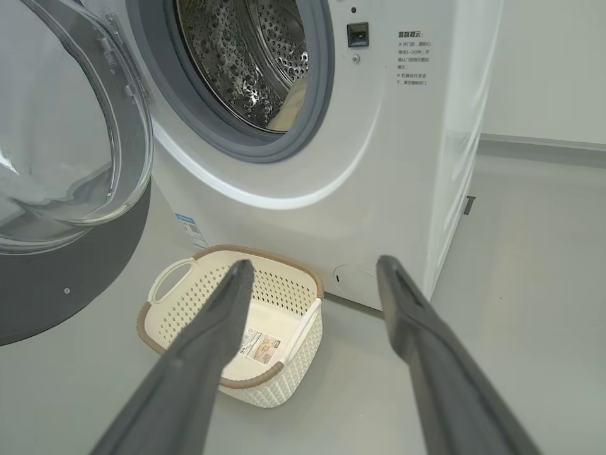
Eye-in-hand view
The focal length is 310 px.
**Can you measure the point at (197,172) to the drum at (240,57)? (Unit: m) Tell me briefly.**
About 0.263 m, straight-line.

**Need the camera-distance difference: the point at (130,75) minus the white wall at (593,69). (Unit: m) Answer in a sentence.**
I'd say -0.183 m.

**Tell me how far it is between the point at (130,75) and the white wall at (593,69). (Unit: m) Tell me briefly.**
Estimated: 0.977 m.

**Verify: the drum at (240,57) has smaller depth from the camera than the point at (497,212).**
yes

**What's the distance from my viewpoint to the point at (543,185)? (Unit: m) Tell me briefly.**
Somewhere near 0.794 m.

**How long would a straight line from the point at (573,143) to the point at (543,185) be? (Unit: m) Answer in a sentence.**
It comes to 0.148 m.

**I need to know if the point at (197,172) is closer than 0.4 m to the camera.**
no

